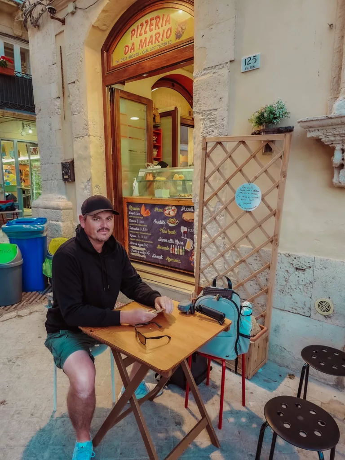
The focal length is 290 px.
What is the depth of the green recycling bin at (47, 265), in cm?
388.5
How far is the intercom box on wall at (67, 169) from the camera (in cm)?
439.1
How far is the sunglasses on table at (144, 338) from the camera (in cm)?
139.7
